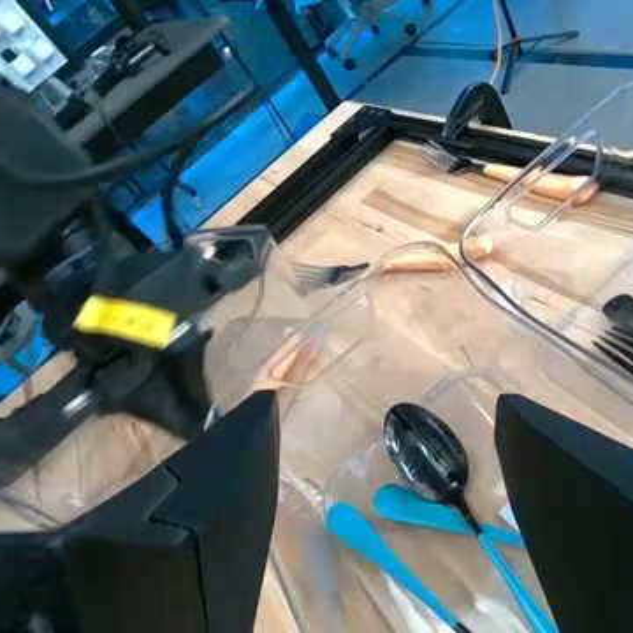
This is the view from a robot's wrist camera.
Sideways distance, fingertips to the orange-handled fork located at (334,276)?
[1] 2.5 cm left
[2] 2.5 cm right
1
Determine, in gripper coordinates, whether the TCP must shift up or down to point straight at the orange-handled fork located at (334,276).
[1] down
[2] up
1
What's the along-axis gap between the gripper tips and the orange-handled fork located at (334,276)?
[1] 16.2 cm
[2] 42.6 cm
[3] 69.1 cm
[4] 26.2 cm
2
